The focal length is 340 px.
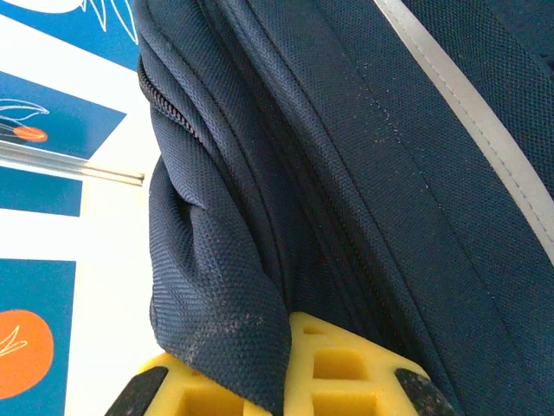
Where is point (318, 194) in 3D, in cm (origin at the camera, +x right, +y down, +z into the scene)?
(1.2, -0.3, 9.1)

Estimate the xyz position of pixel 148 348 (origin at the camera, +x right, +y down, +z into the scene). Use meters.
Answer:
(-0.284, 0.321, 0.762)

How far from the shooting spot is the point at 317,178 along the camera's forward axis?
90mm

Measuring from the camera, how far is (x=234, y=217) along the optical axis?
72 mm

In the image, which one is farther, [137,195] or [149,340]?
[137,195]

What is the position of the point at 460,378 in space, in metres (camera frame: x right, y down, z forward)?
(0.049, 0.045, 0.088)

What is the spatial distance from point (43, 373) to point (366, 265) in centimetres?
84.6

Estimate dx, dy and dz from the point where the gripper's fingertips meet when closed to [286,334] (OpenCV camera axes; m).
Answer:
(0.001, -0.010, -0.030)

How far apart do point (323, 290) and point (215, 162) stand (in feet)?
0.145

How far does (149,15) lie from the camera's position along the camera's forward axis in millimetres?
88

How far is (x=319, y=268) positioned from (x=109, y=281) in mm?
867

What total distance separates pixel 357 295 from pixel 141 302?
32.79 inches

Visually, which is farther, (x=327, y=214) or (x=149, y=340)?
(x=149, y=340)

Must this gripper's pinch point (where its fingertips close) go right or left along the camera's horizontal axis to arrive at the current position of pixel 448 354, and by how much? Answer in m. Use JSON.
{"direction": "right", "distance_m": 0.044}

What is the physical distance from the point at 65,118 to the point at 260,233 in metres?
0.761

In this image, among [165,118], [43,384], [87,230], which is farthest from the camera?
[87,230]

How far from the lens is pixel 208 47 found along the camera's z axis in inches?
3.37

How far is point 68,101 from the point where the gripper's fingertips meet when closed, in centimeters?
71.0

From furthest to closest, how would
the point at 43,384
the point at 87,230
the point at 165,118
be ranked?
the point at 87,230
the point at 43,384
the point at 165,118

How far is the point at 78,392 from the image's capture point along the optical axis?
0.718m

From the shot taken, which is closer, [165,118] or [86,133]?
[165,118]

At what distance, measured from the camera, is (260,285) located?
6.4 centimetres

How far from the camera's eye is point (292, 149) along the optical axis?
89 millimetres

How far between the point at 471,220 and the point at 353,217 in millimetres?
39

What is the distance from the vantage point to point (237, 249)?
0.217ft

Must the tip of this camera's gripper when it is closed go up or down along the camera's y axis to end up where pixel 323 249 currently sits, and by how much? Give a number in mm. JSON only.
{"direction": "up", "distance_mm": 23}

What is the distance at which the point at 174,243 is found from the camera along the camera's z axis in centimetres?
7.0
